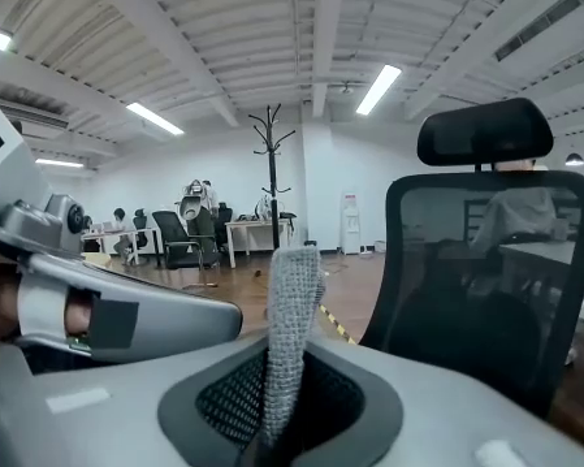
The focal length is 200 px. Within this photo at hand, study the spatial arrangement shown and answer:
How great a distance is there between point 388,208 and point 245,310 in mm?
1626

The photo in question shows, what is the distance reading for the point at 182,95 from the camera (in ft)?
8.54

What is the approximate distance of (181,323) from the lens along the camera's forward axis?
0.251ft

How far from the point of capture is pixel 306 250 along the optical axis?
99 mm

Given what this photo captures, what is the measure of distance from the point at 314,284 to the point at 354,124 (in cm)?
423.1

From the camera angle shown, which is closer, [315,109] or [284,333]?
[284,333]

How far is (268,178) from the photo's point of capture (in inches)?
143.33

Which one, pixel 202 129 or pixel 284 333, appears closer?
pixel 284 333

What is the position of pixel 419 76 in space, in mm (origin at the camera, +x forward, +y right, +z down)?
(2343, 2046, -2534)

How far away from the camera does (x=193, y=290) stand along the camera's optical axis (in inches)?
86.43

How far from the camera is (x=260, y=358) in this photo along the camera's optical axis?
8.0cm

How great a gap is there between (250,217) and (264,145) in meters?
1.49

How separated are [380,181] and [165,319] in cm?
409.5

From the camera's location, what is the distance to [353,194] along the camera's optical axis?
3.60m

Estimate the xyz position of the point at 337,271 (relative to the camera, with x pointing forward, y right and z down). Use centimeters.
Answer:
(273.1, 65.0, 53.7)

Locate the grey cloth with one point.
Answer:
(293, 301)

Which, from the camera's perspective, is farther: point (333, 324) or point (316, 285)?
point (333, 324)

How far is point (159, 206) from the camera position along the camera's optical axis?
370.1 centimetres
